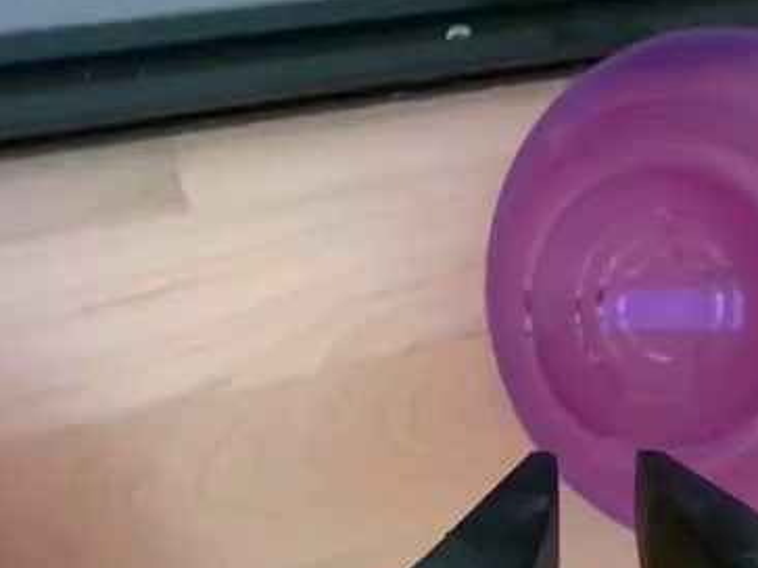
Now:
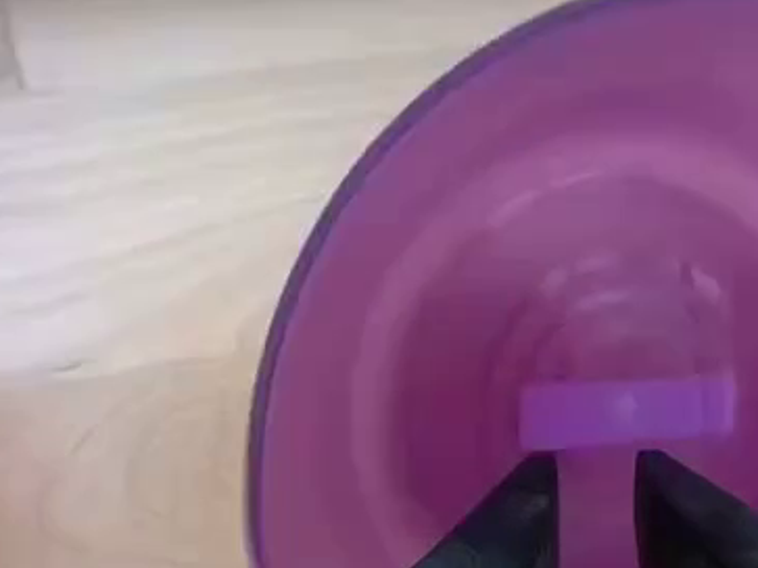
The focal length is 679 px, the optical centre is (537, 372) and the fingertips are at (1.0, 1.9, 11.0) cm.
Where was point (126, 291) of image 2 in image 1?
[258, 331]
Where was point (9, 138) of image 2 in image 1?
[178, 241]
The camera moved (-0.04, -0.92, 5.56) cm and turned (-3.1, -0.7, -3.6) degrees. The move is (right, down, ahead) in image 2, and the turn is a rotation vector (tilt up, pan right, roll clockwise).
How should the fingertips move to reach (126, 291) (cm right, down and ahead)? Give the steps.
Same point in image 1: (258, 331)
Lens distortion: small
With the camera's turn undone = (258, 331) rotated by (3.1, 0.7, 3.6) degrees = (270, 277)
Disparity in x = 270 - 126 = 144 px
Pixels from centre = 270 - 537 = -267 px
Depth = (focal length * move right - pixels from centre * move ahead) / disparity = (679 * (-0.04) - (-267) * 5.56) / 144 = (-27.16 - (-1484.52)) / 144 = 1457.36 / 144 = 10.1 cm
Right of the camera = (x - centre x) * depth / focal length = (126 - 537) * 10.1 / 679 = -6.1 cm
Down from the camera = (y - centre y) * depth / focal length = (291 - 372) * 10.1 / 679 = -1.2 cm
Offset = (right, down, depth) - fingertips = (-6.1, -1.2, 10.1) - (1.0, 1.9, 11.0) = (-7.1, -3.1, -0.9) cm
Between the fingers? no
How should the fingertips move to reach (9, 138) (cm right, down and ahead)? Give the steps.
Same point in image 1: (178, 241)
Lens distortion: small
With the camera's turn undone = (178, 241) rotated by (3.1, 0.7, 3.6) degrees = (194, 181)
Disparity in x = 194 - 9 = 185 px
Pixels from centre = 194 - 537 = -343 px
Depth = (focal length * move right - pixels from centre * move ahead) / disparity = (679 * (-0.04) - (-343) * 5.56) / 185 = (-27.16 - (-1907.08)) / 185 = 1879.92 / 185 = 10.2 cm
Right of the camera: about -8.1 cm
Down from the camera: about -3.6 cm
Offset = (right, down, depth) - fingertips = (-8.1, -3.6, 10.2) - (1.0, 1.9, 11.0) = (-9.1, -5.5, -0.8) cm
Between the fingers? no
